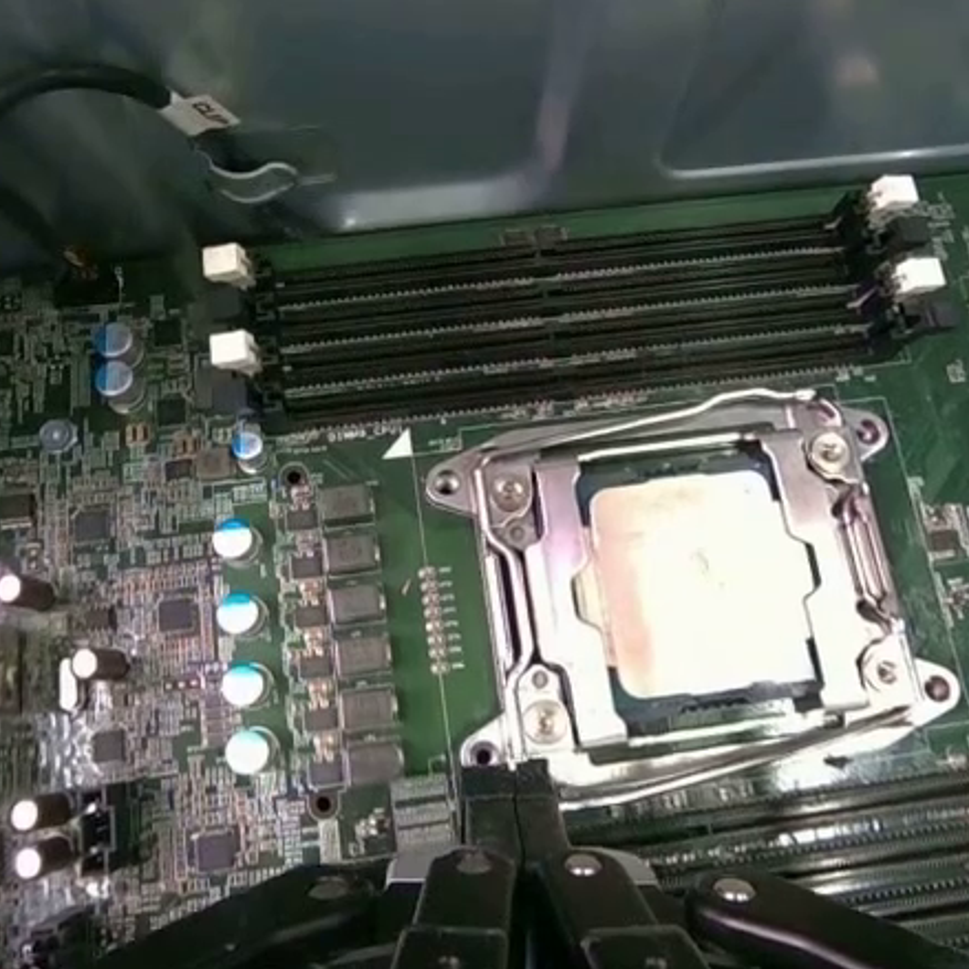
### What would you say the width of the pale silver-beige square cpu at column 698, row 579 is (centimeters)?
4.5 centimeters

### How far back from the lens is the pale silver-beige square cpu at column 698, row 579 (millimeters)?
176 millimeters

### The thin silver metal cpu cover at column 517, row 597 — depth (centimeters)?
17.7 centimeters

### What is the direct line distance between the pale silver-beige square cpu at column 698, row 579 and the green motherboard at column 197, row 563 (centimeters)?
10.2 centimeters

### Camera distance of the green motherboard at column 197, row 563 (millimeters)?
181 millimeters

